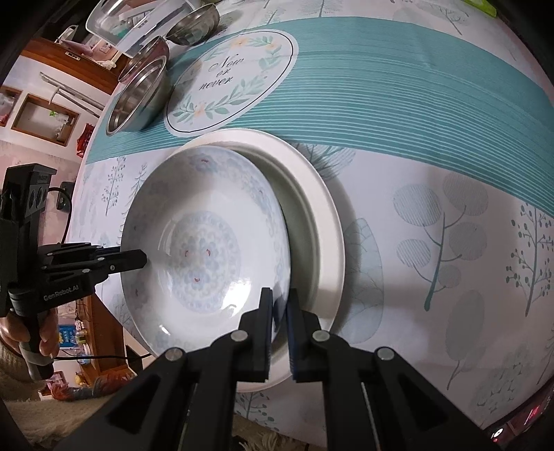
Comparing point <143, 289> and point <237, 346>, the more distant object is point <143, 289>.
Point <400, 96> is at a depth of 5.0 inches.
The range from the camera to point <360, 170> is 5.4 inches.
